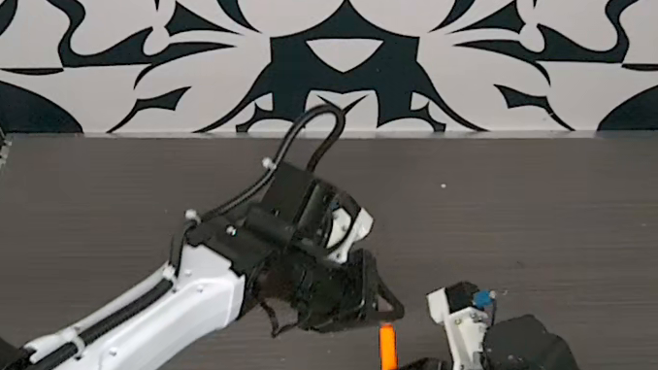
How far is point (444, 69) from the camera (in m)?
1.18
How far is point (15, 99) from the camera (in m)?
1.21
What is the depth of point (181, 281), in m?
0.58
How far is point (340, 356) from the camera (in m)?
0.97
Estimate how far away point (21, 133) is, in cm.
126.9
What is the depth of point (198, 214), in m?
0.67
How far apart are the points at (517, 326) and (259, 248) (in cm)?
23.0
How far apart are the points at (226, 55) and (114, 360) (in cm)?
73.7
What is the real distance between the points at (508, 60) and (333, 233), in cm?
57.3
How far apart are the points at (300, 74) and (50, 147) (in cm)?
44.1
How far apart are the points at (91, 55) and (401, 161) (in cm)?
52.9
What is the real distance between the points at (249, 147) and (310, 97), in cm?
13.7
